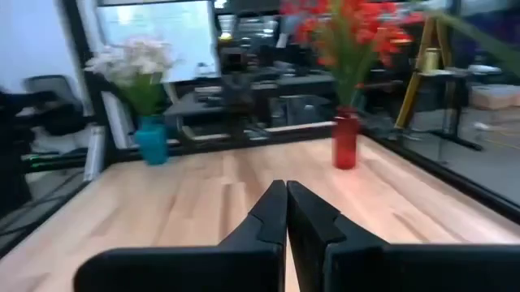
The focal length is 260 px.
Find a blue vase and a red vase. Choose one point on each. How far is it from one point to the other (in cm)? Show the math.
Blue vase: pixel (150, 134), depth ≈ 66.4 cm
Red vase: pixel (345, 130), depth ≈ 54.8 cm
Difference in the image plane ≈ 45.7 cm
Depth difference = 66.4 - 54.8 = 11.6 cm
Straight-line distance = √(difference in the image plane² + depth difference²) = √(45.7² + 11.6²) = 47.1 cm
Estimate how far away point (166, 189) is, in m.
0.55
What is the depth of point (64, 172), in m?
0.71
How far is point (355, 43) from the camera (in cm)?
46.9
